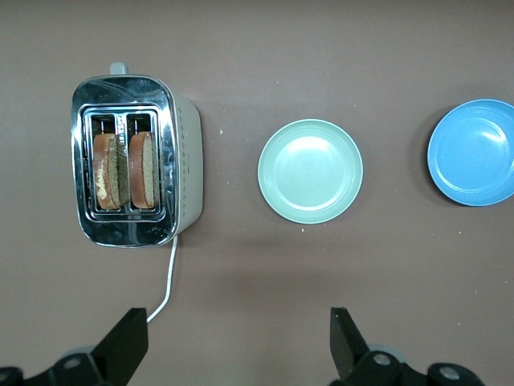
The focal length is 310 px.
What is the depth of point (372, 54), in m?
0.585
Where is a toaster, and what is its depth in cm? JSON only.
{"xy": [120, 104], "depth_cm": 43.0}
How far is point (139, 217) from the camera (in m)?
0.449
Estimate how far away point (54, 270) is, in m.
0.658
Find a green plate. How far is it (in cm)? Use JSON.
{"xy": [309, 172], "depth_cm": 60.6}
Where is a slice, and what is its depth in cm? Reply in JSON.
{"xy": [141, 142], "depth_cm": 40.8}
